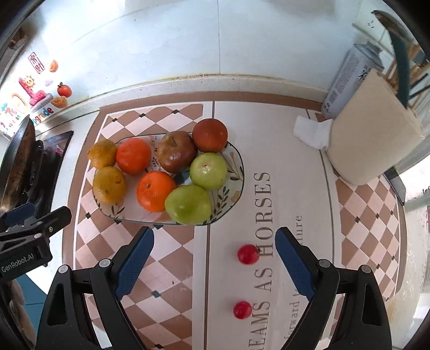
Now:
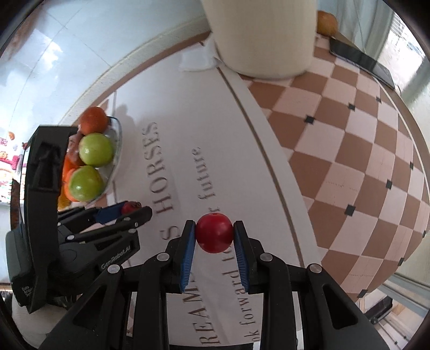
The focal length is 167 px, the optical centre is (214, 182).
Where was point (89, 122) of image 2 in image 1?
[216, 140]
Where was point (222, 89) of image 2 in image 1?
[321, 175]
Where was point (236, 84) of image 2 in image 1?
[329, 174]
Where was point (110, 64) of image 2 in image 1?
[221, 71]
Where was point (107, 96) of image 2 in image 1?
[201, 101]
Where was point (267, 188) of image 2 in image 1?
[328, 255]
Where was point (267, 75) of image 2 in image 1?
[348, 179]
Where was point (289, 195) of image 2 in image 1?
[336, 262]
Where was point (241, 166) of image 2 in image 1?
[321, 239]
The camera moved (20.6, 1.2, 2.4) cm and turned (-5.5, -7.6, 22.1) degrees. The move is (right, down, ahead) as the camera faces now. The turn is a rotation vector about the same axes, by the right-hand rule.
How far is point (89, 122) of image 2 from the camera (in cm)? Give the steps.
In image 1: (216, 140)
Lens distortion: too large to triangulate
Depth ≈ 19.9 cm
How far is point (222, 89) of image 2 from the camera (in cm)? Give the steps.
In image 1: (321, 175)
Lens distortion: too large to triangulate
Depth ≈ 21.6 cm
